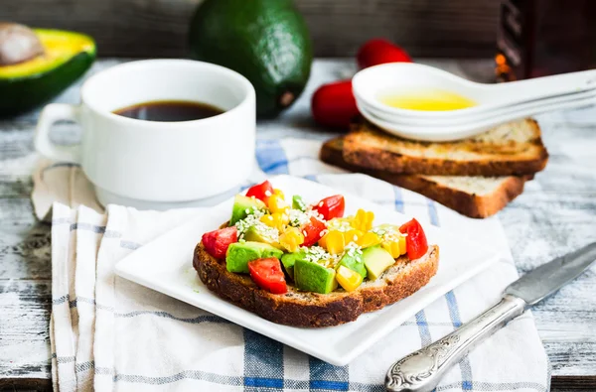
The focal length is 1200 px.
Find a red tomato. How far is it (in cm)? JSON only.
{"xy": [380, 54], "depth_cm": 79.7}
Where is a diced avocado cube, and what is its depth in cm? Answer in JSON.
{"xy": [247, 255], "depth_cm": 52.3}
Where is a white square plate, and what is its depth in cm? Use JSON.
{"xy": [315, 342], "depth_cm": 50.5}
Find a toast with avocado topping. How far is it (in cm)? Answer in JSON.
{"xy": [312, 260], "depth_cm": 51.9}
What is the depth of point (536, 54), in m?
0.772
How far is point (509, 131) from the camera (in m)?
0.716
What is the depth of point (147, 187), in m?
0.612
